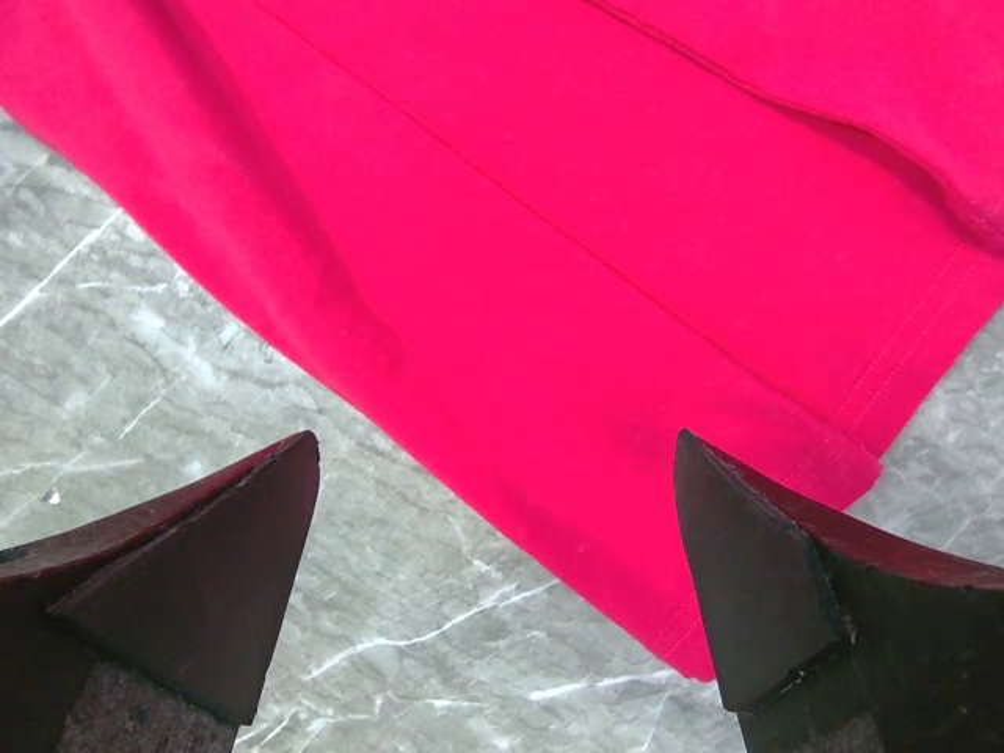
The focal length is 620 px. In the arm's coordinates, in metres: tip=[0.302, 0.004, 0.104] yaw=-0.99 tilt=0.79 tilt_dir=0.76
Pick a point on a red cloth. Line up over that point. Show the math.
Red cloth: pixel (518, 220)
Where the gripper would land: (545, 397)
Error right in the picture ≈ -0.011 m
Error up in the picture ≈ 0.067 m
Picture right, in the arm's axes = (cos(yaw), sin(yaw)) = (cos(-0.99), sin(-0.99)) = (0.549, -0.836)
Picture up, in the arm's axes = (-sin(yaw), cos(yaw)) = (0.836, 0.549)
Move = error right · picture right + error up · picture up = -0.011 · (0.549, -0.836) + 0.067 · (0.836, 0.549) = (0.050, 0.046) m
Goal = tip + move = (0.302, 0.004) + (0.050, 0.046) = (0.352, 0.050) m
Length of the move = √(0.050² + 0.046²) = 0.068 m
Lined up before moving (within 0.02 m)? 0.068 ≥ 0.02, so no
